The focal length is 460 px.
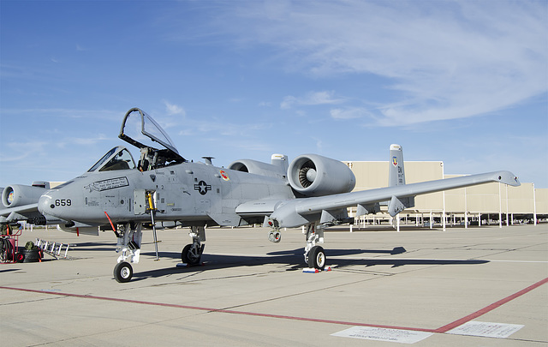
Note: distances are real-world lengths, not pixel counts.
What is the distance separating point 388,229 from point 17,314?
173ft

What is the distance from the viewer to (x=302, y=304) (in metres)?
8.09

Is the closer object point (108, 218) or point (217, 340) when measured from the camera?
point (217, 340)

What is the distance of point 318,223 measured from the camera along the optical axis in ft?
45.5

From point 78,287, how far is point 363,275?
283 inches

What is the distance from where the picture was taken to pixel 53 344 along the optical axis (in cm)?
556

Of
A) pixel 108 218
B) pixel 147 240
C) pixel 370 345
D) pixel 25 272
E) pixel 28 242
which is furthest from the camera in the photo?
pixel 147 240

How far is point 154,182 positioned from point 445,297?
754 cm

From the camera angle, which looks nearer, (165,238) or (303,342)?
(303,342)

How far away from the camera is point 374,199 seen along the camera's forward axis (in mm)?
12484

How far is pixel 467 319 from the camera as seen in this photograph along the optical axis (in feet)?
22.1

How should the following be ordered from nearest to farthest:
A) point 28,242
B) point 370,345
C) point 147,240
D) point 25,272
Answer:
point 370,345 → point 25,272 → point 28,242 → point 147,240

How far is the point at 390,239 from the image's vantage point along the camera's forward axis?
31781mm

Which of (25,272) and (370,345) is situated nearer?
(370,345)

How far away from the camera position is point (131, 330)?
6.29m

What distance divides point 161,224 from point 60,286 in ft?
10.2

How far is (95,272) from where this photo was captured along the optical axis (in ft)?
46.6

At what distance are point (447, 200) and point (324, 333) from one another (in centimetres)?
6631

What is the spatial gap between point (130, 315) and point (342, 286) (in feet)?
15.9

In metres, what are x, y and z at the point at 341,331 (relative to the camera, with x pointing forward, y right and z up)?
(6.07, 0.89, -2.09)

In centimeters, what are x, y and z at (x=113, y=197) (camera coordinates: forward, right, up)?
(1114, -391, -58)

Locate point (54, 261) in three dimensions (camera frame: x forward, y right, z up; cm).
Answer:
(1883, -904, -363)

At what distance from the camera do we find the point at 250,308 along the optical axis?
7.79 metres
